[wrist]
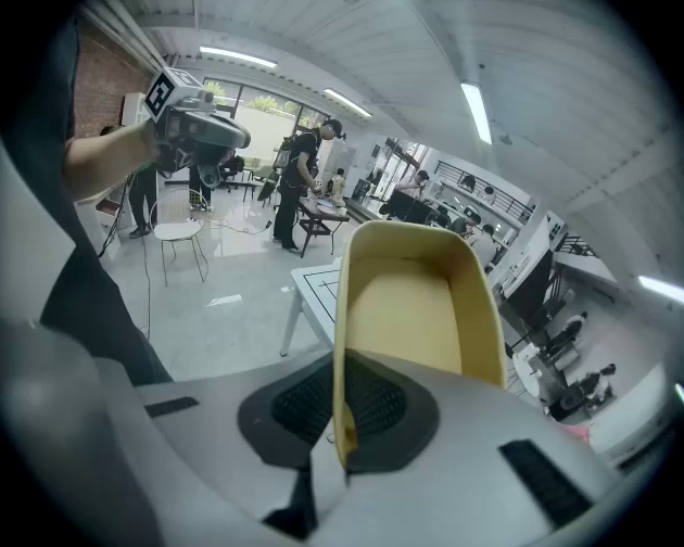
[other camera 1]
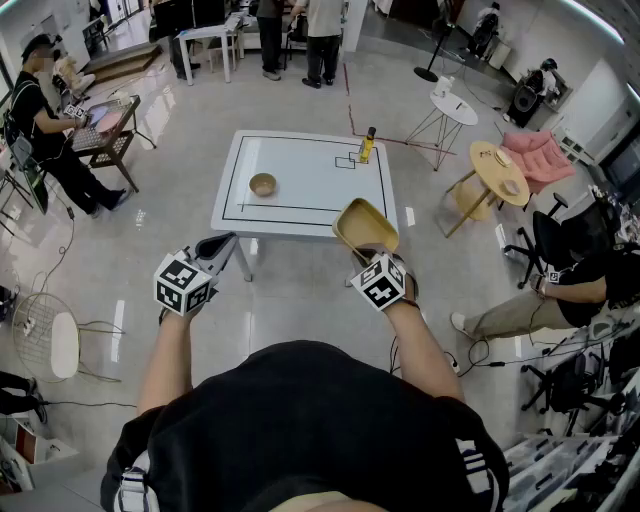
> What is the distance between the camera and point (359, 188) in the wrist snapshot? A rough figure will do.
549 cm
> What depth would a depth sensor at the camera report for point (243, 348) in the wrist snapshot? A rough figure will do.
104 cm
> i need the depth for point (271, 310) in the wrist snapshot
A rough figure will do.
139 cm
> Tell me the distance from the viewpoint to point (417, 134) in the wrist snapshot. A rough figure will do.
303 cm
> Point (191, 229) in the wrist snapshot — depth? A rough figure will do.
110 cm
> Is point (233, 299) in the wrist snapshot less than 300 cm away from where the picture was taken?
Yep
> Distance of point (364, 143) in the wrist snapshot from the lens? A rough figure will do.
448 cm
